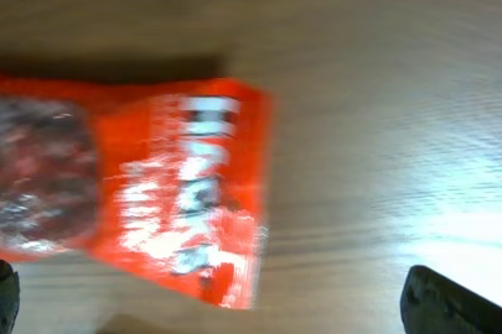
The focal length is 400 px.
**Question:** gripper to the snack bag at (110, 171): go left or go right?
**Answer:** left

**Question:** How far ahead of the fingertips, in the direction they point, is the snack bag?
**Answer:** 8.2 cm

